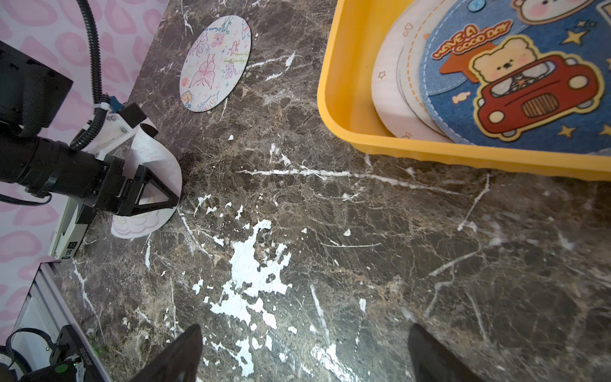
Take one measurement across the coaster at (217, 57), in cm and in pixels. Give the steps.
Actual size ≈ 18.1 cm
Opposite edges: (187, 107), (243, 19)
Apparent size = √((243 − 187)² + (107 − 19)²) = 104 px
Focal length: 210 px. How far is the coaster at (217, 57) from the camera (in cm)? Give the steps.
Distance = focal length × actual size / apparent size = 210 × 18.1 / 104 = 36.5 cm
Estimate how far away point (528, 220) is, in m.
0.18
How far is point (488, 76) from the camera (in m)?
0.19
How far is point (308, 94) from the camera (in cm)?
29.7
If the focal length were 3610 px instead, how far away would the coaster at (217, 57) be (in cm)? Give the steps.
Distance = focal length × actual size / apparent size = 3610 × 18.1 / 104 = 628.3 cm
